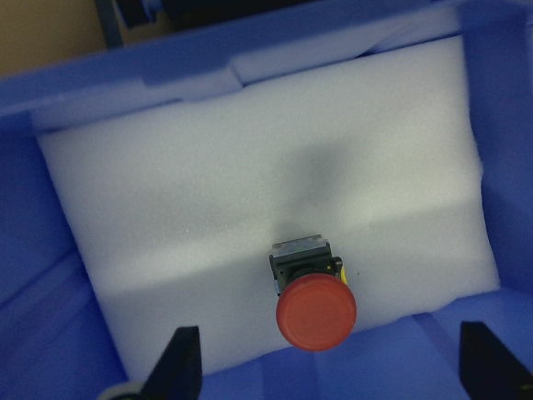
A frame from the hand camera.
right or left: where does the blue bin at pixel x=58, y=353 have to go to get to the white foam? Right.
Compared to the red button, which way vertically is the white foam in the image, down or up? Up.
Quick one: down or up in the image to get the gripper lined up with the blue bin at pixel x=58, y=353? Down.
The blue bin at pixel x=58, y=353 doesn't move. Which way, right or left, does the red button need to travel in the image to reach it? Left.
